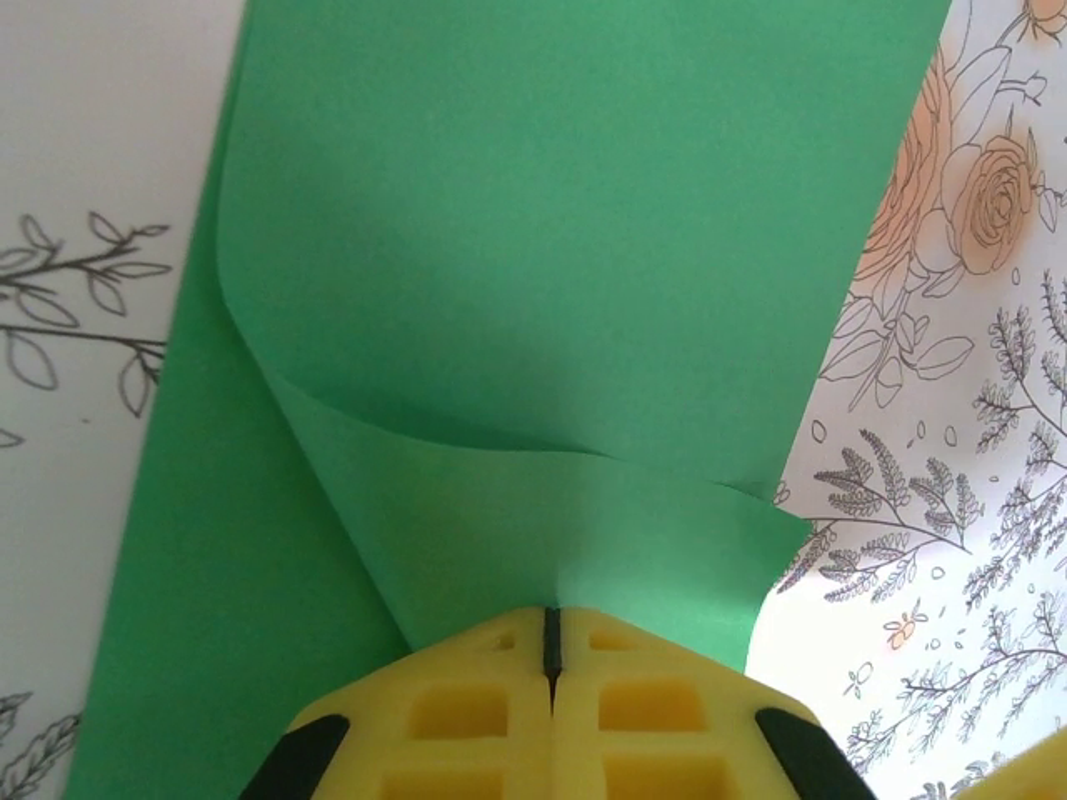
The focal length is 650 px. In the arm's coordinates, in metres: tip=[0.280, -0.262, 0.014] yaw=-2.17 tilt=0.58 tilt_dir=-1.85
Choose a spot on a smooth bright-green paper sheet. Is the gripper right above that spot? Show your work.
Smooth bright-green paper sheet: at (524, 254)
Going straight down, the gripper lands at: (544, 632)
Gap right in the image: about -0.003 m
Gap up in the image: about 0.054 m
Image right, in the arm's axes = (cos(yaw), sin(yaw)) = (cos(-2.17), sin(-2.17)) = (-0.564, -0.826)
Image up, in the arm's axes = (-sin(yaw), cos(yaw)) = (0.826, -0.564)
Move = gap right * image right + gap up * image up = -0.003 * (-0.564, -0.826) + 0.054 * (0.826, -0.564) = (0.046, -0.028) m
Target = tip + move = (0.280, -0.262) + (0.046, -0.028) = (0.326, -0.290) m
Distance to move = sqrt(0.046^2 + (-0.028)^2) = 0.054 m
Lined up (within 0.02 m)? 0.054 >= 0.02, so no
